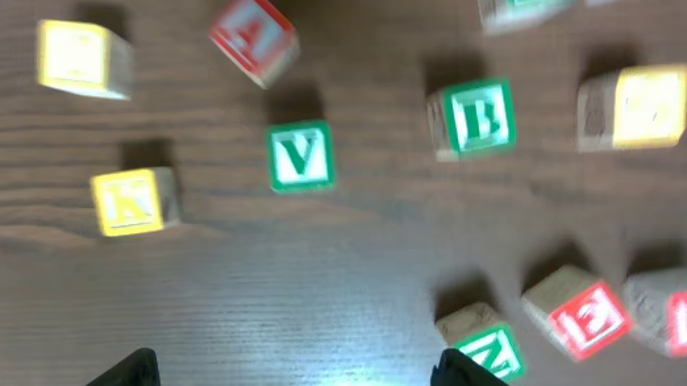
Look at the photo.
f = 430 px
compared to the yellow block at (x=650, y=99), the small wooden cube at (x=136, y=200) is more to the left in this shot.
compared to the red-lettered cube at (x=253, y=32), the small wooden cube at (x=136, y=200) is more to the left in this shot.
The way the red-lettered cube at (x=253, y=32) must go, vertically in the frame, to land at the small wooden cube at (x=136, y=200) is down.
Sliding the small wooden cube at (x=136, y=200) over to the yellow block at (x=650, y=99) would move it in the image in this vertical direction: up.
